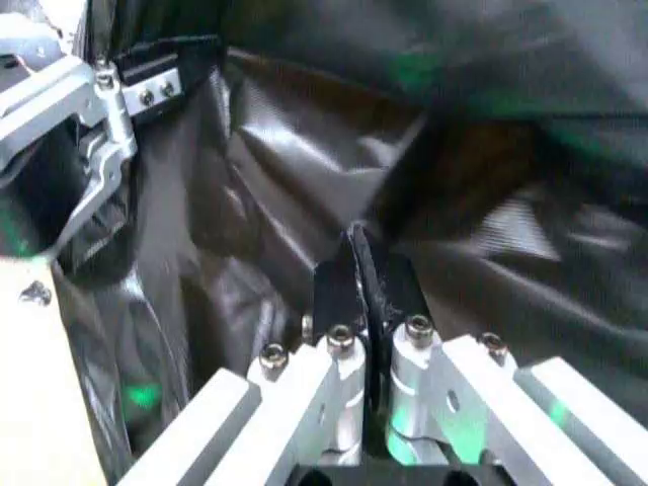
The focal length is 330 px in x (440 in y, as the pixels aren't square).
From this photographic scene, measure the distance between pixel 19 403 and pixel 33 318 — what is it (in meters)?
0.091

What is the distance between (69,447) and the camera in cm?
40.8

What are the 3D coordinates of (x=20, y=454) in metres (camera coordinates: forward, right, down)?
(0.409, -0.373, 0.197)

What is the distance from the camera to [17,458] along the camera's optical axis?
408mm

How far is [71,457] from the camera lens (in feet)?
1.326

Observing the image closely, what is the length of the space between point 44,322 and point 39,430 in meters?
0.117

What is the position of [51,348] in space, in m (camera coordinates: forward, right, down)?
(0.458, -0.377, 0.110)

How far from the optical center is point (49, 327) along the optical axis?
0.470 m

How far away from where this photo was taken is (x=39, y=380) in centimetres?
44.1

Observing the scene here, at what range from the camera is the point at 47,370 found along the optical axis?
1.465ft

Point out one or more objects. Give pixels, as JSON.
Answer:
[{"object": "garbage bag", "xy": [284, 192]}]

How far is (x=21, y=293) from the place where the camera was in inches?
19.36

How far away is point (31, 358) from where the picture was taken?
45.3 centimetres
